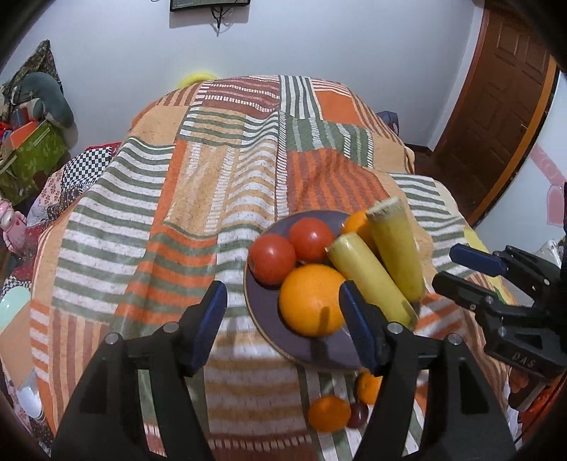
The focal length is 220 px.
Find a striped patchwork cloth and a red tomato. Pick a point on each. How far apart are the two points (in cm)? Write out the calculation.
Striped patchwork cloth: at (217, 160), depth ≈ 31.9 cm
Red tomato: at (272, 253), depth ≈ 18.6 cm
Offset in the image plane ≈ 15.9 cm
Depth offset = 31.9 − 18.6 = 13.3 cm
Total distance = √(offset in the image plane² + depth offset²) = √(15.9² + 13.3²) = 20.7 cm
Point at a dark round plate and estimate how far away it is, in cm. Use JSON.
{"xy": [333, 353], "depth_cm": 16.5}
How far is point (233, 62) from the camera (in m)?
0.90
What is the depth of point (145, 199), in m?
0.26
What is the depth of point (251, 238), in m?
0.23
